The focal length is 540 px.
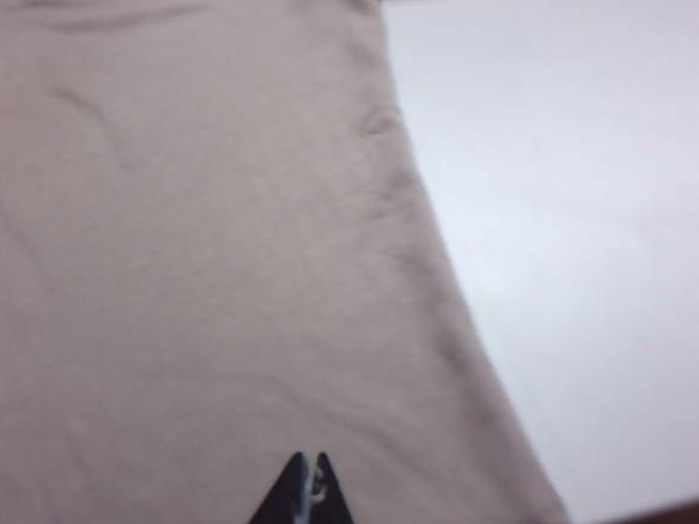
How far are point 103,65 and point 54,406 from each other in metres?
0.284

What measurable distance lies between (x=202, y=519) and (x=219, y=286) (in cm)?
11.4

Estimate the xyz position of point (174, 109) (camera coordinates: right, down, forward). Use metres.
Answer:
(-0.123, -0.107, 0.385)

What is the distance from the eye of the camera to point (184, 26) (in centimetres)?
43.9

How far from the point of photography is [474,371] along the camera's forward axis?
0.767 ft

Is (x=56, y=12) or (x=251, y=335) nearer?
(x=251, y=335)

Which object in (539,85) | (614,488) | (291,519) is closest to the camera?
(291,519)

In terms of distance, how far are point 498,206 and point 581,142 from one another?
2.25 inches

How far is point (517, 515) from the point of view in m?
0.202

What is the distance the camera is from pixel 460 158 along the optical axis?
0.977 ft

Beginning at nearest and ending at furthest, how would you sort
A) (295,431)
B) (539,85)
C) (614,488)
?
(614,488) → (295,431) → (539,85)

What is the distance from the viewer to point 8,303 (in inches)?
12.88

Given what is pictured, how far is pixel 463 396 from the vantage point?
0.229m

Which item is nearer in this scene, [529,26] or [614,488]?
[614,488]

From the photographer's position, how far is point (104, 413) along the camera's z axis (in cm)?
27.1

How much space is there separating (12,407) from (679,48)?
40.9cm

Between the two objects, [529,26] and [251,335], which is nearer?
[251,335]

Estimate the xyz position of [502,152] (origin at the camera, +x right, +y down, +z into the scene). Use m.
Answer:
(0.083, -0.059, 0.293)

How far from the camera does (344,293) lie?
0.890ft

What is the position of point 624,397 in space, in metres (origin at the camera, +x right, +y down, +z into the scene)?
(0.107, 0.053, 0.213)

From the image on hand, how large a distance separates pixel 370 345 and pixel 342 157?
0.401ft

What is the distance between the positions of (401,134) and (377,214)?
0.193 ft

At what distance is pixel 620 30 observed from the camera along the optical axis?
1.050 ft
